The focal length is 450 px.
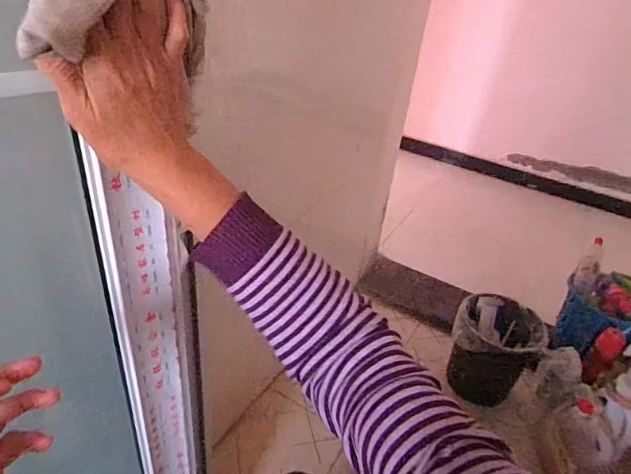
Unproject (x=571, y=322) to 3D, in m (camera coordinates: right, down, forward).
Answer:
(0.788, 0.263, 1.380)

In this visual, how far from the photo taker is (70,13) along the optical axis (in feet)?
0.854

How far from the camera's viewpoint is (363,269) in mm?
1713

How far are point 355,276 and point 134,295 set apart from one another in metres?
1.399

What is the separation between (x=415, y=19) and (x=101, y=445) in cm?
142.7

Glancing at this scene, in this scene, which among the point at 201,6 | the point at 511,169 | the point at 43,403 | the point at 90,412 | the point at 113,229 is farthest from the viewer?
the point at 511,169

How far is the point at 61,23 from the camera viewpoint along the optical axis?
257 millimetres

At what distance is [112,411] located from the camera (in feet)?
2.092

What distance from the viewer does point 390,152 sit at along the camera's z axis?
1593 millimetres

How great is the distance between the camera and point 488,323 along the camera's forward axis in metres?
1.325

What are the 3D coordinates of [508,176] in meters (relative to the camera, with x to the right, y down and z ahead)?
(1.031, -0.321, 2.402)

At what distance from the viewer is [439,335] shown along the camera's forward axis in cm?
147.0

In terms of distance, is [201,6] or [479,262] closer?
[201,6]

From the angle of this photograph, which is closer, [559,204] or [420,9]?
[420,9]

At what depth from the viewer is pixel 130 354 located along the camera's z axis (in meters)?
0.488

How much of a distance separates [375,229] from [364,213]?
8.0 centimetres

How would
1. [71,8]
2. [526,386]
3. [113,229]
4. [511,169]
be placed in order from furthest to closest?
[511,169] → [526,386] → [113,229] → [71,8]

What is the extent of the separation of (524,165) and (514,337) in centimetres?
142.4

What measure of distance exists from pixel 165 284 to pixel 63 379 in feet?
0.831

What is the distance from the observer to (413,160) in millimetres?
2607

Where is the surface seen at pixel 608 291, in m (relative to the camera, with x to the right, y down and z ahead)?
(0.852, 0.158, 1.306)

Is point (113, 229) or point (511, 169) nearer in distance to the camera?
point (113, 229)

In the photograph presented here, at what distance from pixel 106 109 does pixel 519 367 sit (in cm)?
132.3
